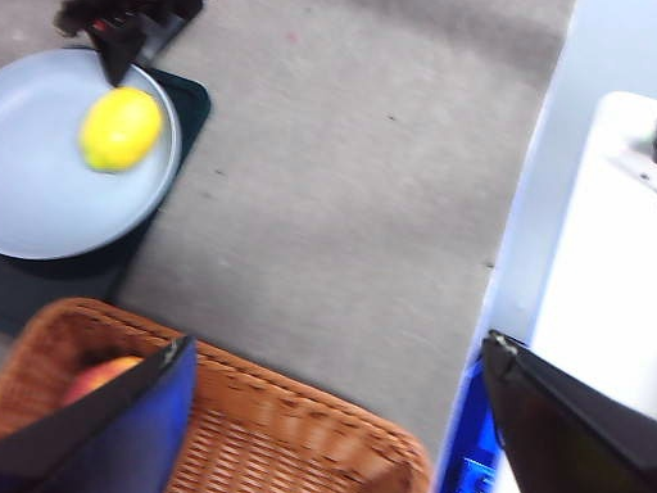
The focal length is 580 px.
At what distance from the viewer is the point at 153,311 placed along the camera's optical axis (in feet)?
1.563

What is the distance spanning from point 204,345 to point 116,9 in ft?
1.013

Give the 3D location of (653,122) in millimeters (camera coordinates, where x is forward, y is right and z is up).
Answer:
(522, 294, 112)

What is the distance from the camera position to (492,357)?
0.108m

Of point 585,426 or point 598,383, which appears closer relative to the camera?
point 585,426

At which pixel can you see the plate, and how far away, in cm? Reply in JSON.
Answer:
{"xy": [25, 182], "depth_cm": 51.5}

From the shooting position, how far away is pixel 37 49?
0.573 metres

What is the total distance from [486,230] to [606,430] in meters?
0.437

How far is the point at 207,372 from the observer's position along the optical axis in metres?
0.406

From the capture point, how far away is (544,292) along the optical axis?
0.472 m

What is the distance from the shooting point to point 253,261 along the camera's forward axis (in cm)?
48.9

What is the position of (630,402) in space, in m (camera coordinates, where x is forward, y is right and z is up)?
(0.439, 0.227, -0.117)

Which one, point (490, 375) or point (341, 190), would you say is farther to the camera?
point (341, 190)

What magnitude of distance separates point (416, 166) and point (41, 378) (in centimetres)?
33.9

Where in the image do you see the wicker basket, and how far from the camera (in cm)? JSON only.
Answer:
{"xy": [268, 452], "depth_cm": 8.2}

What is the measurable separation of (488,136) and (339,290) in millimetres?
198

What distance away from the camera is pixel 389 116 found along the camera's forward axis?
536 millimetres

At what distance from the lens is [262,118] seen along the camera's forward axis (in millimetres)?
538

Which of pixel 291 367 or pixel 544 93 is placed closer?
pixel 291 367
